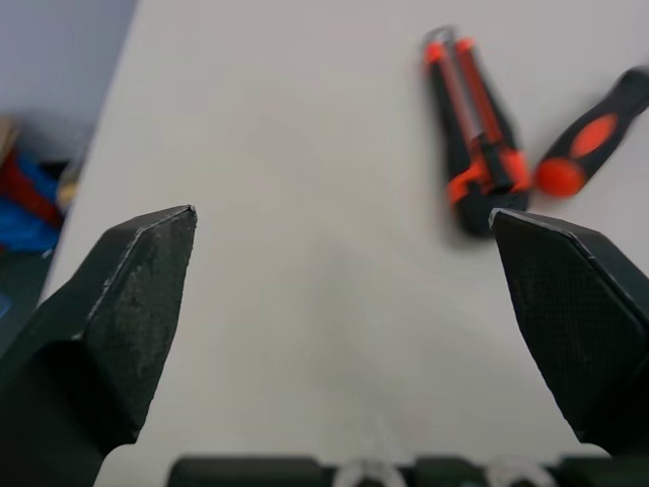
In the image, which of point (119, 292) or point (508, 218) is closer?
point (119, 292)

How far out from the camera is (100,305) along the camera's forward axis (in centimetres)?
5.7

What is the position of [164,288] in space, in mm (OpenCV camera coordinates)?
(-31, 9, 78)

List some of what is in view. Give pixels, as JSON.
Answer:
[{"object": "knife", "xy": [471, 132]}]

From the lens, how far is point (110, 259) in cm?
6.4

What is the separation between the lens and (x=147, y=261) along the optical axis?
2.76 inches

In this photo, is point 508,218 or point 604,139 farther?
point 604,139

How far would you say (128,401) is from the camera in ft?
0.208

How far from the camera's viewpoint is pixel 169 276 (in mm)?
80

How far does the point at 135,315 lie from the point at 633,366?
77mm

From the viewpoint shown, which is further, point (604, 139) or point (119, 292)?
point (604, 139)

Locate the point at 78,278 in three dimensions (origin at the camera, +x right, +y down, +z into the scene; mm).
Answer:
(-38, 6, 61)

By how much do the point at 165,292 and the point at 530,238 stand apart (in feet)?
0.245

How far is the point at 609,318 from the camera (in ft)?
0.197

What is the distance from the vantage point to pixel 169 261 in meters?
0.081

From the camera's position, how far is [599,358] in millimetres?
62

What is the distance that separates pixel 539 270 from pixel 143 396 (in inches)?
3.05

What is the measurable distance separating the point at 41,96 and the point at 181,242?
105.4cm
